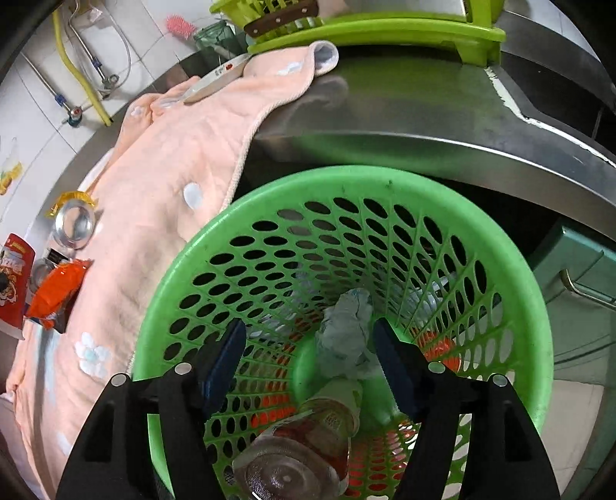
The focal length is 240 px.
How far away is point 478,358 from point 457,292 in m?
0.054

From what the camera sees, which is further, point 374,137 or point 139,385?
point 374,137

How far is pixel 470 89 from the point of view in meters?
0.134

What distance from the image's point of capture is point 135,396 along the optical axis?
5.7 centimetres

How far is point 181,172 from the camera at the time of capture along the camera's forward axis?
18.7 cm

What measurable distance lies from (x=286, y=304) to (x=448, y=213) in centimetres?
20.4

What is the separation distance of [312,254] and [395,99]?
164 mm

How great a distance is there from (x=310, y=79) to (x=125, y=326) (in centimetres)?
29.2

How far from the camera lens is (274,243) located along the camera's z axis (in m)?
0.212

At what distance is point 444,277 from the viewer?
162 mm

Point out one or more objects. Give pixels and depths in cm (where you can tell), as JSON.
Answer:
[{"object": "tabletop", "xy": [443, 100], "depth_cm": 13.3}, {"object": "green basket", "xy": [539, 346]}, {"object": "crumpled paper", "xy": [347, 339]}, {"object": "orange wrapper", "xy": [58, 289]}, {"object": "clear bottle", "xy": [300, 446]}]

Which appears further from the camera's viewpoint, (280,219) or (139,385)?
(280,219)

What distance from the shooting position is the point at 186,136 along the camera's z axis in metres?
0.218

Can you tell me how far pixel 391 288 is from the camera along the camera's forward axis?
0.247m

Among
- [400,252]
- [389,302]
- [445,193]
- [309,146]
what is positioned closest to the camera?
[445,193]

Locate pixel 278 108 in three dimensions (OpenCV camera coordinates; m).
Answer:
(-0.028, -0.148, 0.194)

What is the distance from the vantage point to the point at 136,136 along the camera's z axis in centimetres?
43.6

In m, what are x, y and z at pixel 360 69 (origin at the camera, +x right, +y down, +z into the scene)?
(0.061, -0.224, 0.204)
